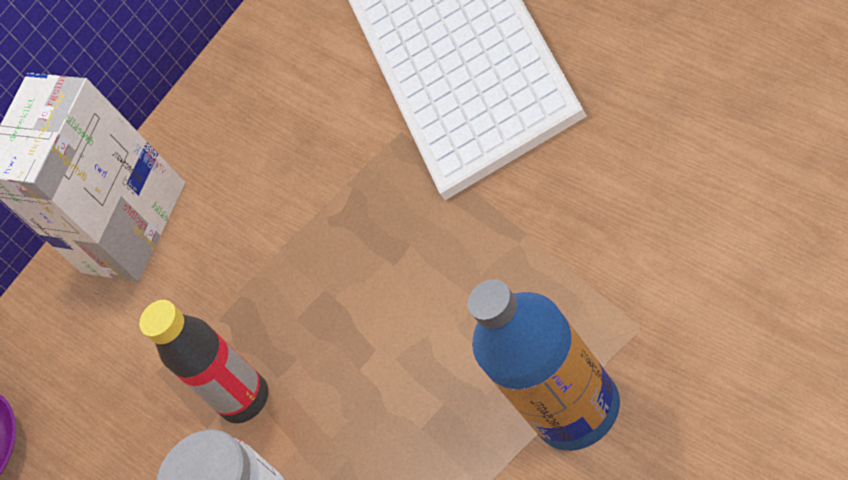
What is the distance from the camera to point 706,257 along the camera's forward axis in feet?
4.80

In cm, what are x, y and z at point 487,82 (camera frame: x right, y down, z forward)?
(5.1, -12.7, 161.8)

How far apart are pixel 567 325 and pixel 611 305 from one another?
5.01 inches

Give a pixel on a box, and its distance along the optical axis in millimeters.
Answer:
(84,177), 1618 millimeters

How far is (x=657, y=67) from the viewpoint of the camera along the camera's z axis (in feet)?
5.17

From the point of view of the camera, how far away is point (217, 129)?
174.5 centimetres

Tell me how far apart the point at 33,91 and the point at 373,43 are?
0.29m

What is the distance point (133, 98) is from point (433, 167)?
1.772 feet

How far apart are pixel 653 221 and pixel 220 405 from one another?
1.176ft

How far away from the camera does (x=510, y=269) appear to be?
153.3 cm

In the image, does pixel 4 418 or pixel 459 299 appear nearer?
pixel 459 299

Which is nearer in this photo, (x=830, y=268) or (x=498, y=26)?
(x=830, y=268)

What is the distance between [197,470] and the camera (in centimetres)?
139.2

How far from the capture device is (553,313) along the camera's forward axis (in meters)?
1.35

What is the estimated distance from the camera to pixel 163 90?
2.06 m

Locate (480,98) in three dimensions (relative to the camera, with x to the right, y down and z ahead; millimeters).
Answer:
(45, -113, 1612)

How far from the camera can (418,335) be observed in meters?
1.54

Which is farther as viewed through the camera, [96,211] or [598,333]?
[96,211]
